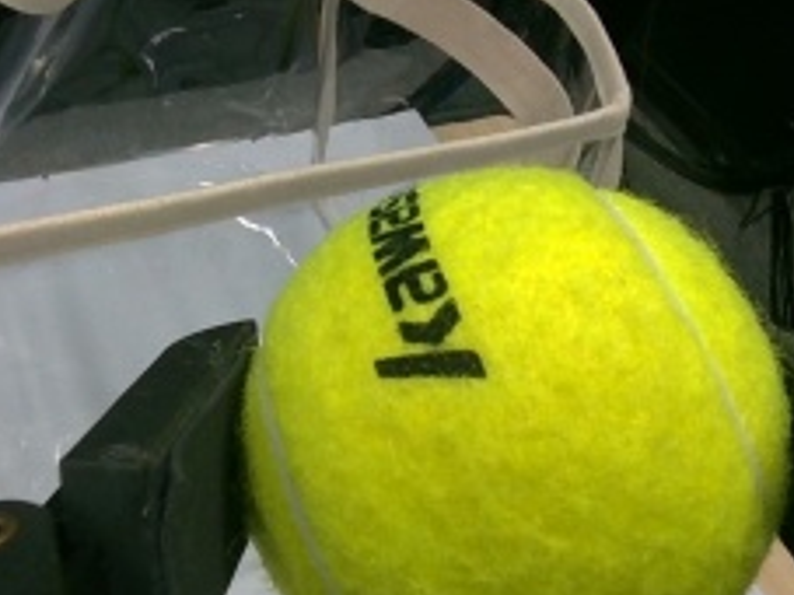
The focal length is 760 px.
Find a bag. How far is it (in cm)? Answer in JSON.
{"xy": [29, 169], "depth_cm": 43.3}
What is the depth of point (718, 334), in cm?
7.7
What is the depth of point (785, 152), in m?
1.583
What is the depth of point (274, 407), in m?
0.080
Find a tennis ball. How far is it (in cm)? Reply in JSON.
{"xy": [519, 418], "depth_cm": 6.9}
